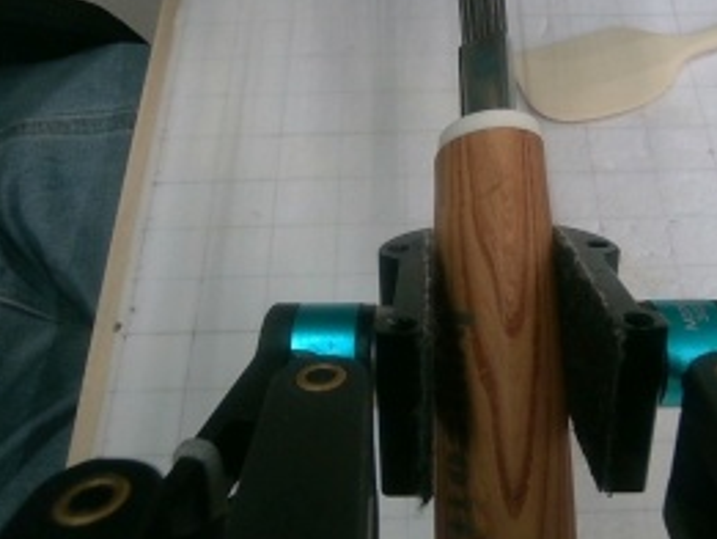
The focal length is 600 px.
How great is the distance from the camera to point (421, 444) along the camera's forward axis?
73 mm

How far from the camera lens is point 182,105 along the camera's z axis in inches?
9.77

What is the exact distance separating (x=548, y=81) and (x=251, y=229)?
0.129m

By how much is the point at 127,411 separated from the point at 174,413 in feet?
0.050

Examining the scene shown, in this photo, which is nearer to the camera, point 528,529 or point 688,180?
point 528,529

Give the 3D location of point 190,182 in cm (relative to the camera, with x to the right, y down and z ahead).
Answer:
(-6.2, -3.3, 23.3)

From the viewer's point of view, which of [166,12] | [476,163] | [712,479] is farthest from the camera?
[166,12]

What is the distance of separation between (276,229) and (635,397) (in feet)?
0.551

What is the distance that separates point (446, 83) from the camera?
23.8 cm

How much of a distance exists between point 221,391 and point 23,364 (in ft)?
0.505

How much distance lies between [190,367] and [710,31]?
240 mm

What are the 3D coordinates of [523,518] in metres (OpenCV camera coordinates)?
(0.019, 0.029, 0.069)

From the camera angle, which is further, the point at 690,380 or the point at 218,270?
the point at 218,270

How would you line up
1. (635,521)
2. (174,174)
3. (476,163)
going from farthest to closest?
(174,174) → (635,521) → (476,163)

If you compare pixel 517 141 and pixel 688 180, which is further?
pixel 688 180

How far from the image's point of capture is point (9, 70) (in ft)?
1.181

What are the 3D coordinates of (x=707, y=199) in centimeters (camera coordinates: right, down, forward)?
(12.8, -2.6, 20.5)

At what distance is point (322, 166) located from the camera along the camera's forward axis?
0.229 m

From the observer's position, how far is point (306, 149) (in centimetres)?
23.3

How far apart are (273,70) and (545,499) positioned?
0.219 m

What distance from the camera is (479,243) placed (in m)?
0.081

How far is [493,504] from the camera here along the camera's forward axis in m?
0.070

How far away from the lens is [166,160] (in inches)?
9.38
